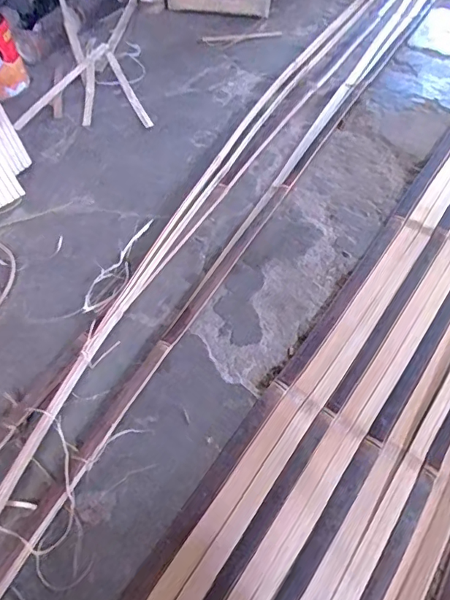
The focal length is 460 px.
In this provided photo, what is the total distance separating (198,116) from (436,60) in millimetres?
638

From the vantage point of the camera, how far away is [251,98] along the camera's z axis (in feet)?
3.796

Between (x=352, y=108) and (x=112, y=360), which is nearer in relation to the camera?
(x=112, y=360)

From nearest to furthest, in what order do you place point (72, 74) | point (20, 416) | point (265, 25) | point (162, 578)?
point (162, 578) → point (20, 416) → point (72, 74) → point (265, 25)

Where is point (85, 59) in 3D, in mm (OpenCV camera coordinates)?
(-366, -633, 1221)

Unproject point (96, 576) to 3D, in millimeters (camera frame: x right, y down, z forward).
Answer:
(-151, 326, 547)

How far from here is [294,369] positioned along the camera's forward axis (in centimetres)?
69.2

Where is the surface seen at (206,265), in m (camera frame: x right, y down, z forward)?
(-0.033, -0.062, 0.825)

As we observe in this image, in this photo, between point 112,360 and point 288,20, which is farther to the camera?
point 288,20

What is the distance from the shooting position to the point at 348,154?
0.983 meters

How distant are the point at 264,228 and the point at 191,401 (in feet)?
1.154

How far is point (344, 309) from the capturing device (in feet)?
2.476

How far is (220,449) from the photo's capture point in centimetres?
62.9

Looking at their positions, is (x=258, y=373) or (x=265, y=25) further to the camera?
(x=265, y=25)

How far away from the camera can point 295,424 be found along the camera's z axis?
2.097 feet

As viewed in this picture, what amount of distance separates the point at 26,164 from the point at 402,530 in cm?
95.0

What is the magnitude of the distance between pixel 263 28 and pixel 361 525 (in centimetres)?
127.1

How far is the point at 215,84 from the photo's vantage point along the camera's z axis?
1172 millimetres

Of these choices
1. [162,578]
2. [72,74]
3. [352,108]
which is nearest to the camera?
[162,578]

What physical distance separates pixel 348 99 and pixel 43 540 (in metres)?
1.051

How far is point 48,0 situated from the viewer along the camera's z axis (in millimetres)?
1331

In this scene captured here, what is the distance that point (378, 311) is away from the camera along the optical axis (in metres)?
0.744

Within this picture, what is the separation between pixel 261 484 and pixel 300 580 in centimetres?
11.4
